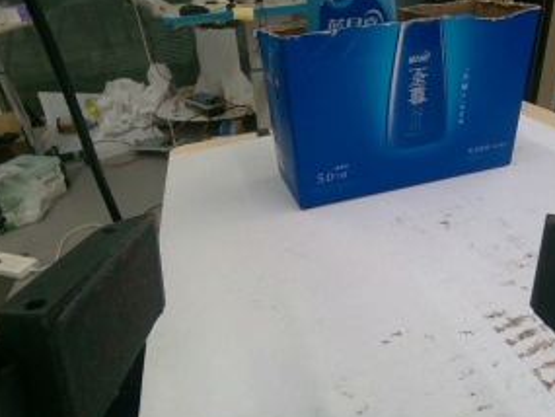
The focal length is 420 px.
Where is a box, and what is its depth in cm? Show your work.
Position in the image: (394, 94)
Edge pixels: (397, 21), (424, 183)
Apparent size = √((424 - 397)² + (183 - 21)²) = 164 px
Real size ≈ 16.6 cm
Distance from the camera = focal length × real size / apparent size = 420 × 16.6 / 164 = 42.5 cm
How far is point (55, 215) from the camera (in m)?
2.068
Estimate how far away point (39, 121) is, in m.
2.975
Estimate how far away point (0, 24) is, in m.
2.014
